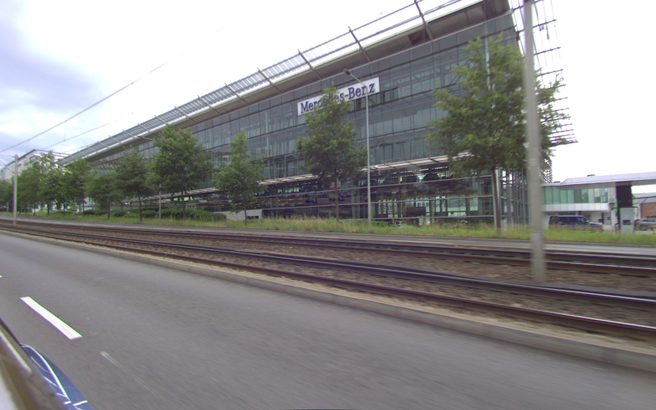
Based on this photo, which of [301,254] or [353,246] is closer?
[301,254]

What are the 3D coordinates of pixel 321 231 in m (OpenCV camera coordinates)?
(-0.09, 2.22, 27.71)

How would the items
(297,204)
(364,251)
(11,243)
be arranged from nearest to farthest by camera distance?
(364,251)
(11,243)
(297,204)

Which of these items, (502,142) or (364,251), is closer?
(364,251)

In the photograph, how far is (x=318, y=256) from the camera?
1077 centimetres

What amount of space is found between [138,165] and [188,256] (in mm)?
44578

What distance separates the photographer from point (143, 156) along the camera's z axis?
5169cm

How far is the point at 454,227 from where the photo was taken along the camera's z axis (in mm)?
22477

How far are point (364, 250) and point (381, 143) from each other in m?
32.4

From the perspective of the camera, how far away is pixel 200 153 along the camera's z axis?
1732 inches

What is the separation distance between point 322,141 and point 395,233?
869 centimetres

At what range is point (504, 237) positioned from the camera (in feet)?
63.5

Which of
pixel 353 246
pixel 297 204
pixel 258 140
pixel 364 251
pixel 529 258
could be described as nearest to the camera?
pixel 529 258

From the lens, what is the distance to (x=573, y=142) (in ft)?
60.3

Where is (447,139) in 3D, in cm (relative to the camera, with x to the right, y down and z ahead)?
(805, -403, 2195)

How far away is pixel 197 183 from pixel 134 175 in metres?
12.2

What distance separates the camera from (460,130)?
67.3 feet

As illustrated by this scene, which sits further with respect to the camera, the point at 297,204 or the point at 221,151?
the point at 221,151

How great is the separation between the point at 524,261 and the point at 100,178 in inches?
2463

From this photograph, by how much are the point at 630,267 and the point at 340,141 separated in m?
20.4

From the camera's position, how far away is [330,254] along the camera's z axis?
1055 centimetres

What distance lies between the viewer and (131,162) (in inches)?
1882

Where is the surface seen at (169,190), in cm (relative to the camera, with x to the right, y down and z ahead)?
(-1874, -160, 4158)
